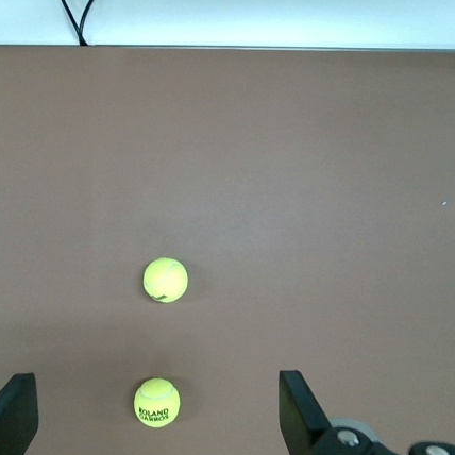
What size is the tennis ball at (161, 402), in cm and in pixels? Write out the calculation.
Real size ≈ 6.6 cm
Endpoints: (134, 402), (179, 402)
Apparent size = 179 - 134 = 45 px
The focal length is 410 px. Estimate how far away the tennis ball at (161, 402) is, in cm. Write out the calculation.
Depth = focal length × real size / apparent size = 410 × 6.6 / 45 = 60.1 cm
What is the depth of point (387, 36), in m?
0.702
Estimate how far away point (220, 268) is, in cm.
67.1
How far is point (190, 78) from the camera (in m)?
0.686
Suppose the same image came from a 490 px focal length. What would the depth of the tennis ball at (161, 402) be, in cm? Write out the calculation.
Depth = focal length × real size / apparent size = 490 × 6.6 / 45 = 71.9 cm
